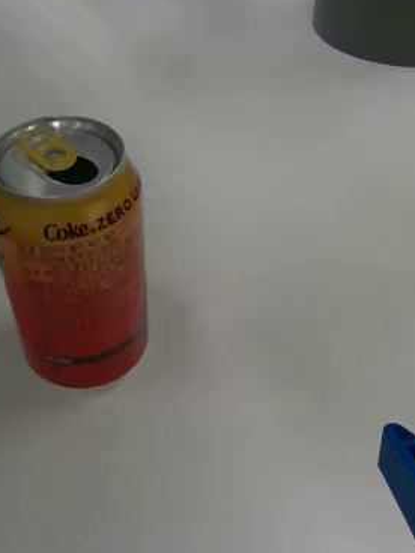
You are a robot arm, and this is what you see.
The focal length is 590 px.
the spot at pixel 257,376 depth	0.31 metres
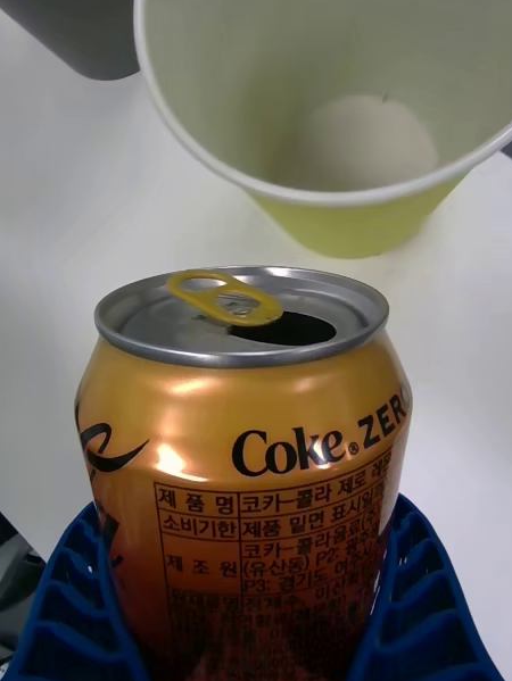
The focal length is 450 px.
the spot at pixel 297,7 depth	0.31 metres
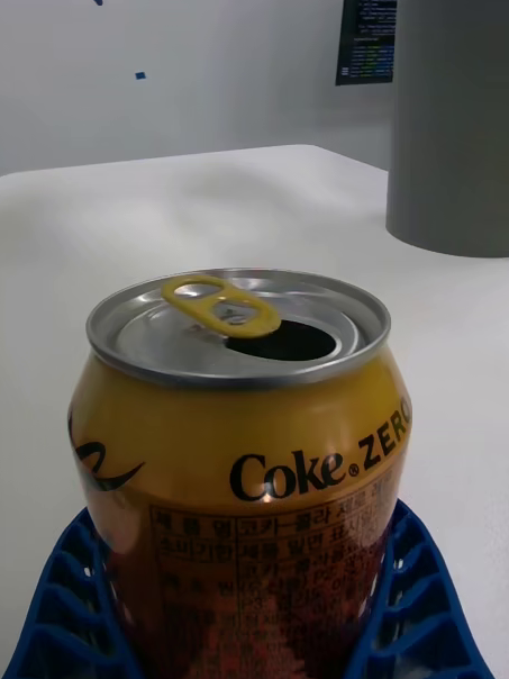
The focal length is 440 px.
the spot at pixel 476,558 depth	0.17 metres
